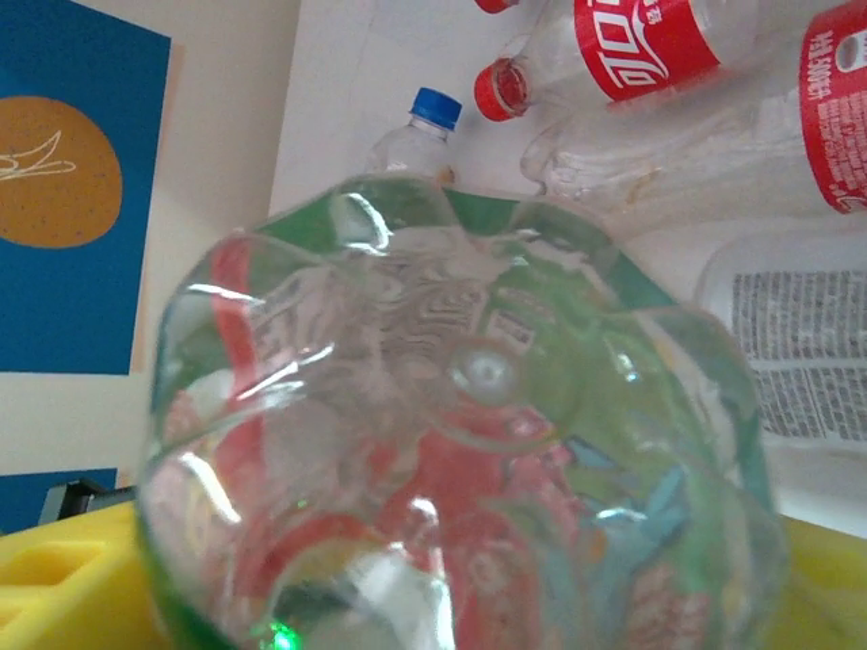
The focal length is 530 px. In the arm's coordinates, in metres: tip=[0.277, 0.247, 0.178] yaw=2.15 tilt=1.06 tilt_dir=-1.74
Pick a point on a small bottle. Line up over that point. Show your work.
Small bottle: at (413, 148)
Where the gripper would land: (794, 465)
Gap right in the picture: about -0.182 m
Gap up in the picture: about 0.185 m
Picture right, in the arm's axes = (cos(yaw), sin(yaw)) = (cos(2.15), sin(2.15)) = (-0.547, 0.837)
Picture up, in the arm's axes = (-sin(yaw), cos(yaw)) = (-0.837, -0.547)
Move = gap right * picture right + gap up * picture up = -0.182 * (-0.547, 0.837) + 0.185 * (-0.837, -0.547) = (-0.055, -0.254) m
Target = tip + move = (0.277, 0.247) + (-0.055, -0.254) = (0.222, -0.007) m
Distance to move = sqrt((-0.055)^2 + (-0.254)^2) = 0.260 m
Lined up before moving (within 0.02 m)? 0.260 >= 0.02, so no
